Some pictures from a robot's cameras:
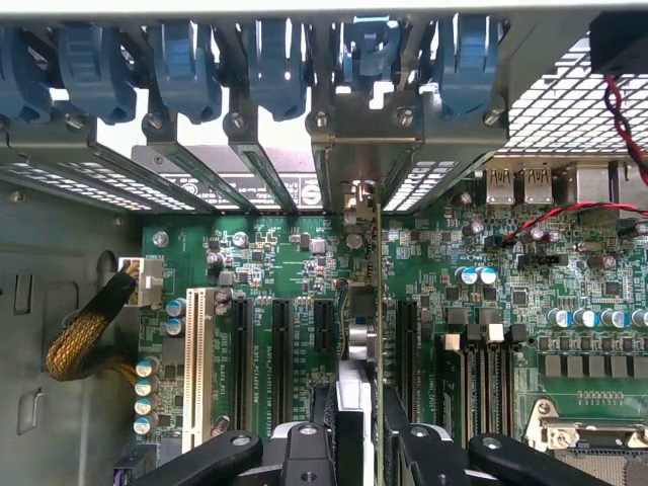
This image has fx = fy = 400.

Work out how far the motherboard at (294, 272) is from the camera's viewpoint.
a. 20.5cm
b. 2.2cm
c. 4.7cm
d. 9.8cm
a
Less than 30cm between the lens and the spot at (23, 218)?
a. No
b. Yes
b
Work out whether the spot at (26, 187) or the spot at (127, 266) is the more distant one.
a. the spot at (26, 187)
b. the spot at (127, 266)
b
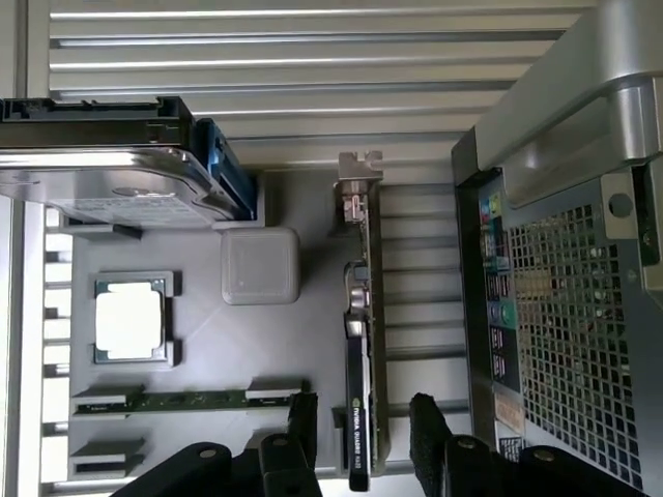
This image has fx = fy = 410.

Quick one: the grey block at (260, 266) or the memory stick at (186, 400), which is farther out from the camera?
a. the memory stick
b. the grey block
a
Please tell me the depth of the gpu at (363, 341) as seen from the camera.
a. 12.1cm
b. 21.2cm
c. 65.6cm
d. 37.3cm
b
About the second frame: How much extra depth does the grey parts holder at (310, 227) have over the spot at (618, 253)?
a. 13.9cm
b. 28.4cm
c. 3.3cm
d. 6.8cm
a
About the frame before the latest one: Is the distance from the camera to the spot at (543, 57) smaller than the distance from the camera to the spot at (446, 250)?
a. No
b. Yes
b
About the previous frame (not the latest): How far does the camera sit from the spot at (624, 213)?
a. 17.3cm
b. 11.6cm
a
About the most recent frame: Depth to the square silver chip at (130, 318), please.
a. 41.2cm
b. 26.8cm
b
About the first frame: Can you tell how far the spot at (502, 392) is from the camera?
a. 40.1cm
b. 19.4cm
b
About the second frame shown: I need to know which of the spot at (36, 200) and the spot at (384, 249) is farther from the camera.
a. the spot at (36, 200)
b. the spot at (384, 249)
b
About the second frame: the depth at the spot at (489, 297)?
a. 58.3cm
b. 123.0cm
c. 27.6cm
c
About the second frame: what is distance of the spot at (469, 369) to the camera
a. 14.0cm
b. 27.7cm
b
